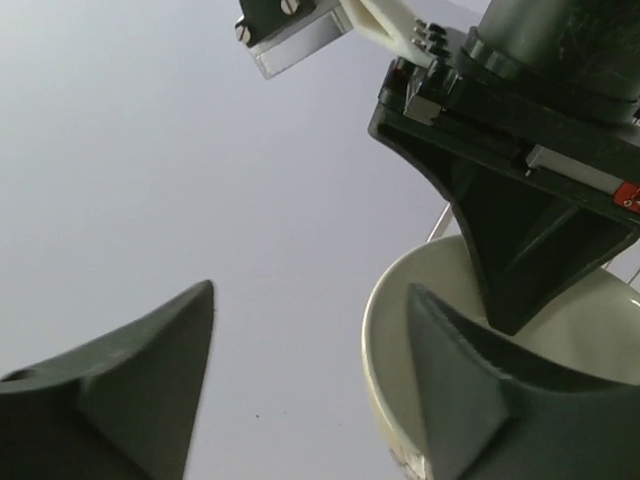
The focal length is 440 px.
Which one is closer up, the point at (340, 21) or the point at (227, 34)? the point at (340, 21)
The point at (423, 101) and the point at (18, 85): distance? 650 mm
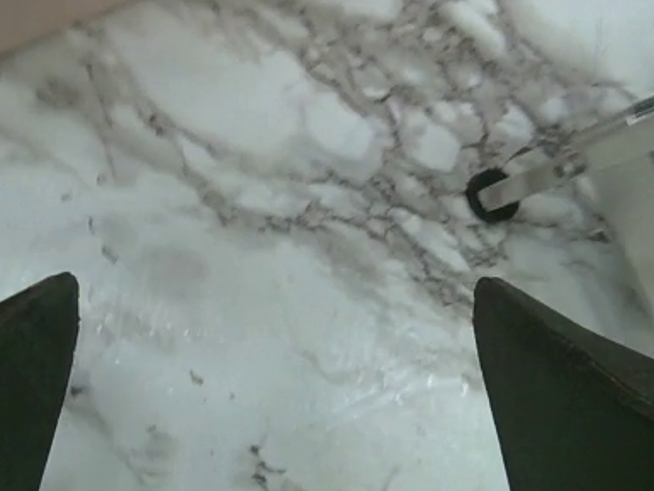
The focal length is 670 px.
The point at (320, 367) and the point at (192, 350): distance? 49 mm
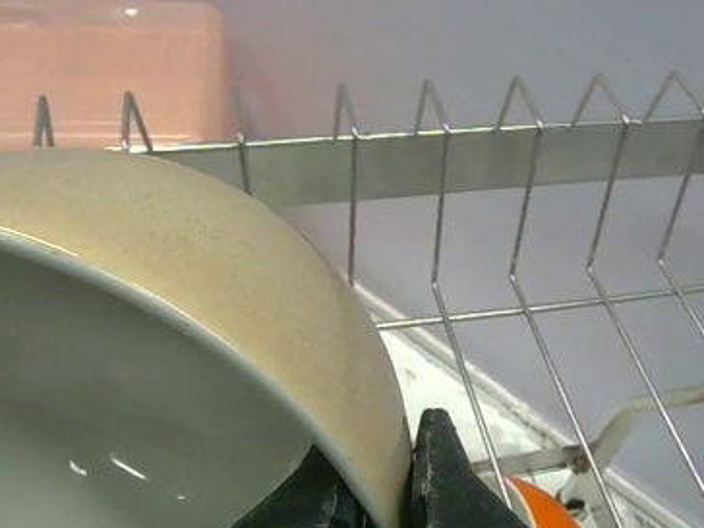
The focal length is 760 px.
The point at (335, 329) and the point at (28, 376): distance? 77 mm
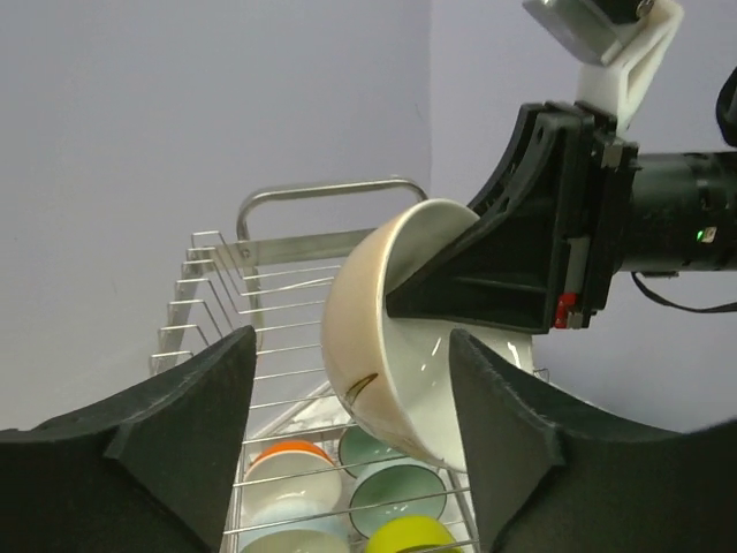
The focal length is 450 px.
The point at (180, 340) and the point at (289, 441): distance? 247 mm
